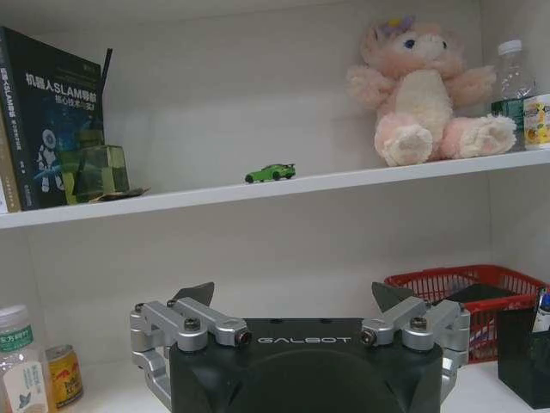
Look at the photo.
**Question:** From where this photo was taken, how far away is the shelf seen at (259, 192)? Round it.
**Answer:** 45cm

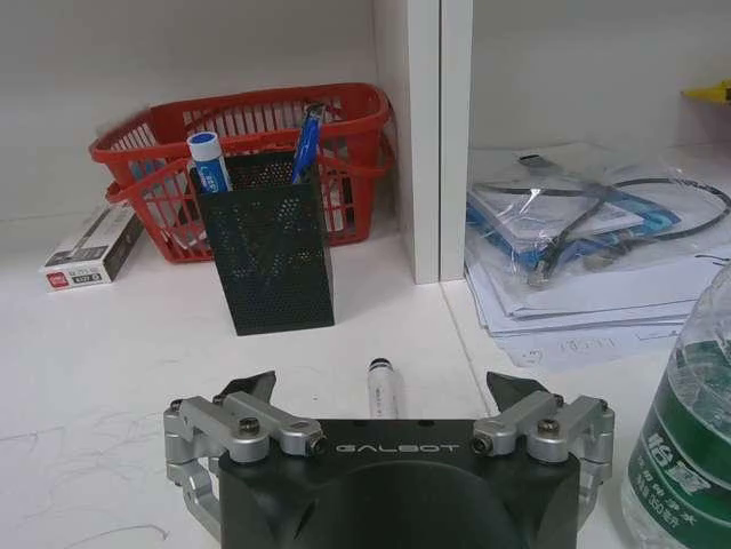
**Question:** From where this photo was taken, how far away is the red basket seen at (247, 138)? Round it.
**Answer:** 33cm

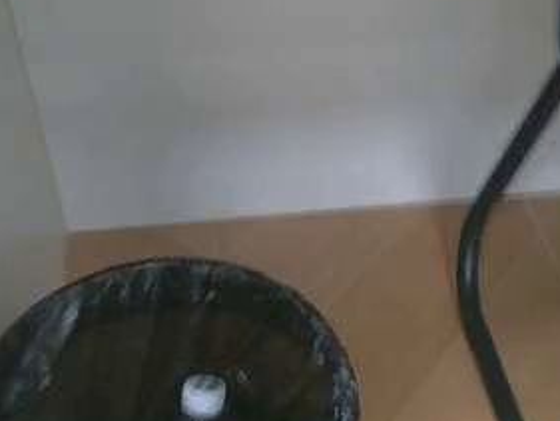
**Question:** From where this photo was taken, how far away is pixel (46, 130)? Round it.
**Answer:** 94cm

